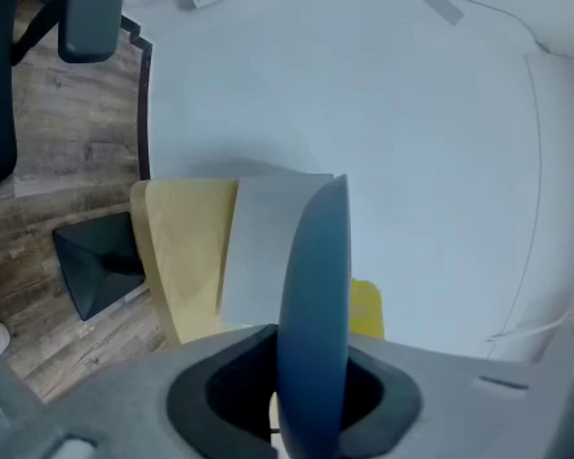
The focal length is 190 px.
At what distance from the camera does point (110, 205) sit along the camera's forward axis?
0.732 meters

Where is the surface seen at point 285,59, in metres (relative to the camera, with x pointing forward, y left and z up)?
(0.652, 0.008, 0.696)

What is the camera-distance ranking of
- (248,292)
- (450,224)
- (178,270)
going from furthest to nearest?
(450,224) > (248,292) > (178,270)

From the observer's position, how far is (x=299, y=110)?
69.7 centimetres

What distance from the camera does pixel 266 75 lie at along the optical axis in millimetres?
680

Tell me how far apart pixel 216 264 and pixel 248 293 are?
9.3cm

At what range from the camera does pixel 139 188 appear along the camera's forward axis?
8.68 inches

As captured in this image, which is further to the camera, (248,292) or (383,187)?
(383,187)

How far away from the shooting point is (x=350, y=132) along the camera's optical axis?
687 millimetres

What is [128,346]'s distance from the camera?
0.761 meters

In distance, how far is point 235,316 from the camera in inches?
15.66

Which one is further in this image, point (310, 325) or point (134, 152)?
point (134, 152)

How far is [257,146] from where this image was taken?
75.8 centimetres

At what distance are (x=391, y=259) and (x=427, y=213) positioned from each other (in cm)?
24.9

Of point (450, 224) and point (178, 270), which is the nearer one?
point (178, 270)

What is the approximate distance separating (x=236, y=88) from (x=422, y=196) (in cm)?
89.5

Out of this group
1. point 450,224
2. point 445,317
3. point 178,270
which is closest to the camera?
point 178,270

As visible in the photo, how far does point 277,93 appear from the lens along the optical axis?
693 millimetres

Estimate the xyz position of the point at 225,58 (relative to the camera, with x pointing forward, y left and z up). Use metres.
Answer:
(0.681, 0.276, 0.759)

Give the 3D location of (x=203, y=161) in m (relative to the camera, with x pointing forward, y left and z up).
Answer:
(0.812, 0.376, 0.305)

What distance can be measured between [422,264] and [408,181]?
0.376 metres

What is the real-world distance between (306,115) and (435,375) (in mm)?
821

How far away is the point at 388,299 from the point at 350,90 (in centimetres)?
91.7
